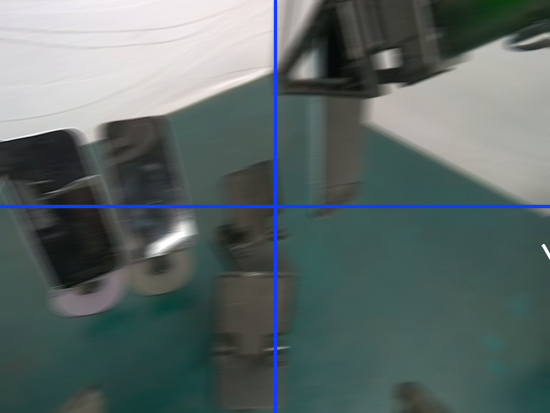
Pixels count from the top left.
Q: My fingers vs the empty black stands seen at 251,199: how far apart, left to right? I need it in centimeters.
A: Right 1 cm.
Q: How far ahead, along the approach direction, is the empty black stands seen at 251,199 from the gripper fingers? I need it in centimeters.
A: About 27 cm.
